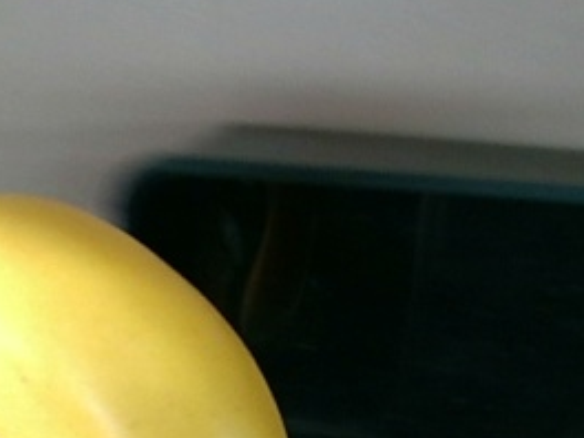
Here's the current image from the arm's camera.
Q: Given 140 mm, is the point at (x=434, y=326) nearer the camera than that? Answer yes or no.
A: No
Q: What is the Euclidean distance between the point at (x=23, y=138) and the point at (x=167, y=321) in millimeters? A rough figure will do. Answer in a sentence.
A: The vector from the point at (x=23, y=138) to the point at (x=167, y=321) has a length of 203 mm.
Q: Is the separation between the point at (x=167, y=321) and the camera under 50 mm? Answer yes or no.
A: No
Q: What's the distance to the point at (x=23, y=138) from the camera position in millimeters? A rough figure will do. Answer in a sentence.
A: In this image, the depth of the point at (x=23, y=138) is roughly 300 mm.
